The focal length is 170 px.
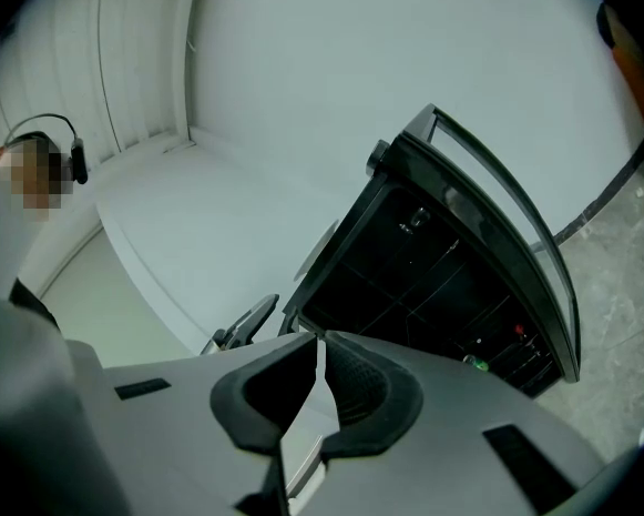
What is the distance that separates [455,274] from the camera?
452 mm

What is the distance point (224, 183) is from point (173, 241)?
0.54 metres

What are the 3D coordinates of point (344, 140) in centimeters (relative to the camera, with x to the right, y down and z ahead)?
(11.0, -58.1, 71.9)

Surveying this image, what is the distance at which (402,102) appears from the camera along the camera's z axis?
0.50m

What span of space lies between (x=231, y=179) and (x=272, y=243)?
63.7 cm

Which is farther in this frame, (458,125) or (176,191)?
(176,191)

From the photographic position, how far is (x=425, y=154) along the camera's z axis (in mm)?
141

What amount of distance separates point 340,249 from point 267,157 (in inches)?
39.78

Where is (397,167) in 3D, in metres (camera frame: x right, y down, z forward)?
(0.086, -0.103, 0.166)

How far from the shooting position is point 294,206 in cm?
107.9

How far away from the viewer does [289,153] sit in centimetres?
88.2

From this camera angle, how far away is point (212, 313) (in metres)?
0.63

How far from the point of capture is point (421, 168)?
0.502 feet

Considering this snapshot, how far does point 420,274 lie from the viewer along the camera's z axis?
0.954 ft

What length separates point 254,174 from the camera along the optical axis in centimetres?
108.7

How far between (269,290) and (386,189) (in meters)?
0.69

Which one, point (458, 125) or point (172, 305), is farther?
point (172, 305)

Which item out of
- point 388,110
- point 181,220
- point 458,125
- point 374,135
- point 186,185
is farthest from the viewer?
point 186,185

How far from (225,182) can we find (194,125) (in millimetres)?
773

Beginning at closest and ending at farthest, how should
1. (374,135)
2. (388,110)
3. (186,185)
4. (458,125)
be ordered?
(458,125) < (388,110) < (374,135) < (186,185)

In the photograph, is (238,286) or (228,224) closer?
(238,286)

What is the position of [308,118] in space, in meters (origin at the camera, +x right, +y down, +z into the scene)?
(-0.070, -0.717, 0.703)

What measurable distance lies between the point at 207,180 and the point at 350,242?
4.039ft
